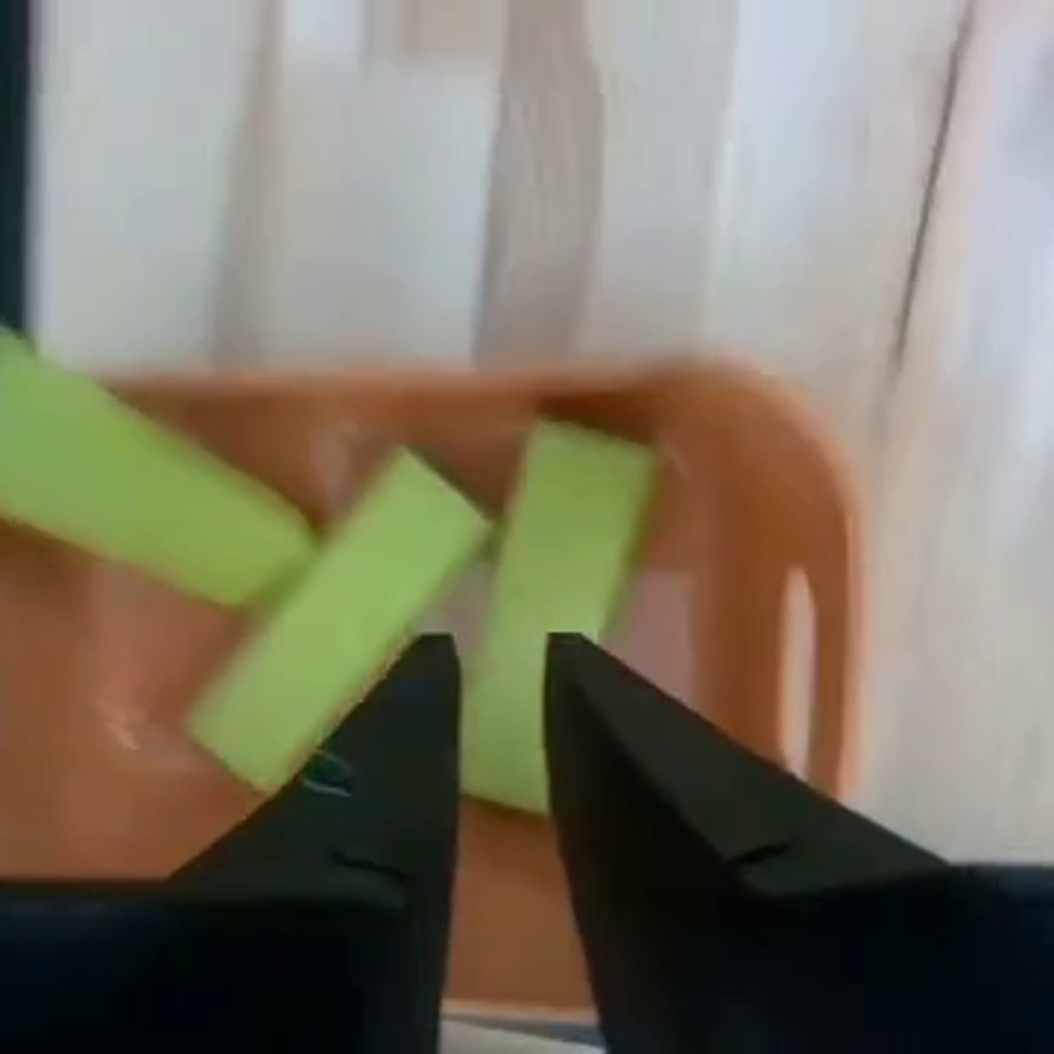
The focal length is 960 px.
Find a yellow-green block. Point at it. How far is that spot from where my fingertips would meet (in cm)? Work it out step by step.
Where the fingertips would meet: at (520, 684), depth: about 10.9 cm
Yellow-green block: at (405, 543), depth: about 17.8 cm
Ahead = object depth - fingertip depth = 17.8 - 10.9 = 6.9 cm
Right of the fingertips: about -1.5 cm
Down from the fingertips: about -1.5 cm
Total distance = sqrt(ahead^2 + right^2 + down^2) = sqrt(6.9^2 + (-1.5)^2 + (-1.5)^2) = 7.2 cm
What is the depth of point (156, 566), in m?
0.17
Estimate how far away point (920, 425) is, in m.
0.18
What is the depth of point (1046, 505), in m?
0.18
